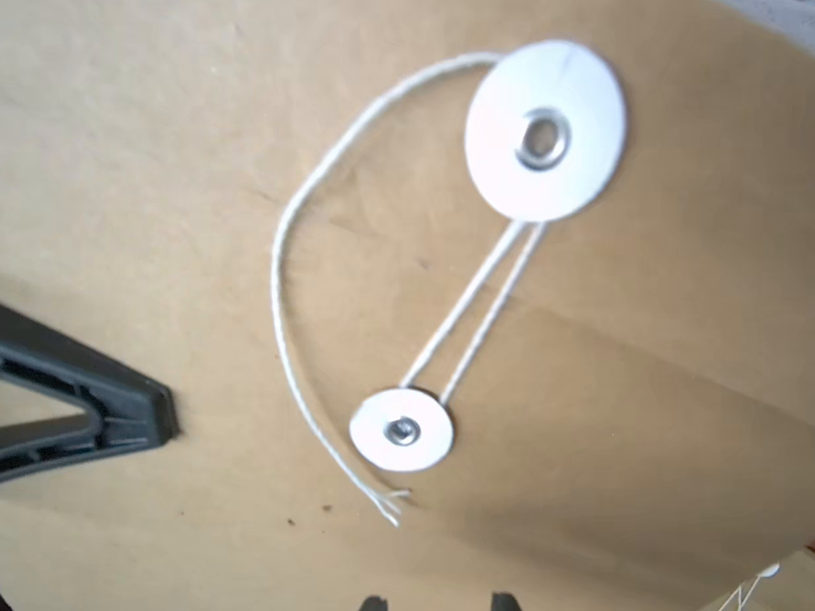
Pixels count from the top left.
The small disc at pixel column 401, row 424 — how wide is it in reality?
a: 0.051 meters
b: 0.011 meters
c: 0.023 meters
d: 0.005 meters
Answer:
c
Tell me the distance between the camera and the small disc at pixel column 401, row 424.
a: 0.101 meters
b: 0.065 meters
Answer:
a
